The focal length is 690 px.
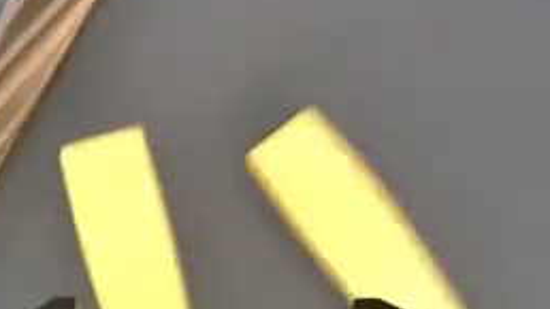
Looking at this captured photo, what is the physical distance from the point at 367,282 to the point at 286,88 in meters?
0.048

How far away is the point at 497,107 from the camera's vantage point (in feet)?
0.583

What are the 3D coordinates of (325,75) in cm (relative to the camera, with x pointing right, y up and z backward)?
(1.1, 1.8, -16.6)

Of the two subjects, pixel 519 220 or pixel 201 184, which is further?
pixel 519 220

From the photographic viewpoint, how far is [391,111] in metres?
0.170

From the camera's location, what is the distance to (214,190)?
159mm

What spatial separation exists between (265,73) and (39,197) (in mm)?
59

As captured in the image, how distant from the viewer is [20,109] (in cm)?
14.4

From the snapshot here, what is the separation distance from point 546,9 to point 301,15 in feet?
0.197

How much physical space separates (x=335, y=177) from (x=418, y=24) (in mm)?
44

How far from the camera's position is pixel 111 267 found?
148 millimetres

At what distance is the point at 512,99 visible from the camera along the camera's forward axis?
17.9 centimetres

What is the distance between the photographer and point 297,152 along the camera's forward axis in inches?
6.07

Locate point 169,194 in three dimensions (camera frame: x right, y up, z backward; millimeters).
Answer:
(-24, -9, -156)

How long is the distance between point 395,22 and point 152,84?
2.31 inches

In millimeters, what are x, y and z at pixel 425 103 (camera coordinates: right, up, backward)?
(34, 12, -173)

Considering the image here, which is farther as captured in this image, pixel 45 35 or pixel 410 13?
pixel 410 13

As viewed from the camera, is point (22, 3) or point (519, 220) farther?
point (519, 220)

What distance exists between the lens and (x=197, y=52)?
157 millimetres

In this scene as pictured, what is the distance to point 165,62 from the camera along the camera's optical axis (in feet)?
0.509
